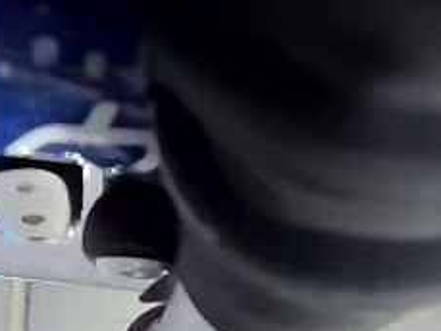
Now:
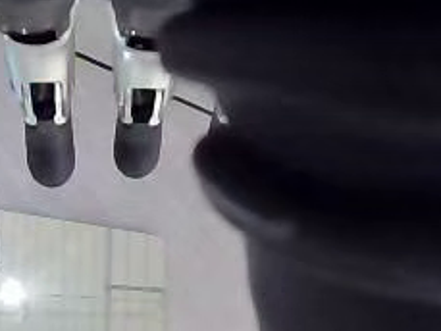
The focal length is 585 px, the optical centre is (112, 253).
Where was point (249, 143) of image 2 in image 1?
on the gripper
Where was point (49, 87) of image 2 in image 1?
moved
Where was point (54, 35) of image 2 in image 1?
moved
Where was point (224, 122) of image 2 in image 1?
on the gripper
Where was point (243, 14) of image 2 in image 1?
on the gripper
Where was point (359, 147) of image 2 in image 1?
on the gripper
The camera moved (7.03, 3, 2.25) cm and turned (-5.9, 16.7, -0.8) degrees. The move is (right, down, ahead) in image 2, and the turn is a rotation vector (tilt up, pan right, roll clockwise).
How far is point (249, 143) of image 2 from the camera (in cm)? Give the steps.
Same point in image 1: it moves with the camera, so can't triangulate
Depth ≈ 7.7 cm
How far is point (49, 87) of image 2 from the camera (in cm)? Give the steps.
Same point in image 1: it moved, so can't triangulate
Depth ≈ 17.2 cm
